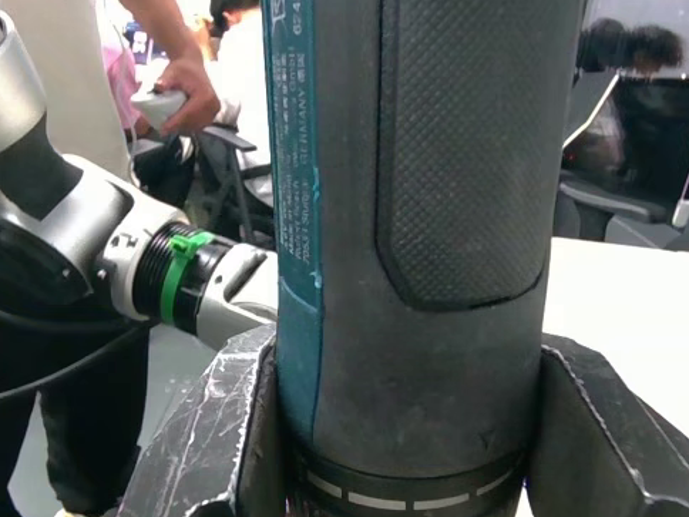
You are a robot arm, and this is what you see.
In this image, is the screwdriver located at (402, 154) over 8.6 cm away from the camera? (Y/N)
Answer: N.
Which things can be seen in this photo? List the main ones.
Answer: Power tool, gripper fingers, robot arm, people, chairs, white table
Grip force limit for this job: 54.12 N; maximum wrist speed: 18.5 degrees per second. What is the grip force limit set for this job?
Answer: The grip force limit is 54.12 N.
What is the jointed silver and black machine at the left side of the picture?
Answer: It is a robot arm.
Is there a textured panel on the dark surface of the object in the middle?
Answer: Yes, the object in the middle has a textured panel on it.
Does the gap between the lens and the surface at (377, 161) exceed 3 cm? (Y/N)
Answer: Y.
